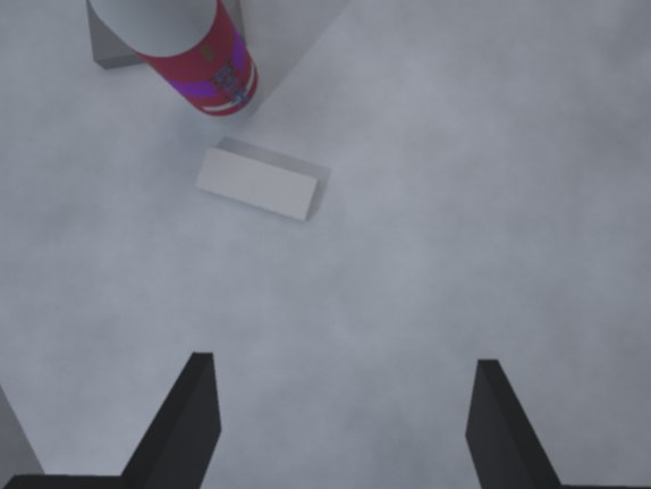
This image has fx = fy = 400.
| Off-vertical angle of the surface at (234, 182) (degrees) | 90 deg |
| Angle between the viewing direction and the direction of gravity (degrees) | 5 deg |
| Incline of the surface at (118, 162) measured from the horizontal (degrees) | 0 deg |
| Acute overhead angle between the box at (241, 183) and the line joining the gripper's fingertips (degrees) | 16 deg |
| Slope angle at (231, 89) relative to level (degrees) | 90 deg |
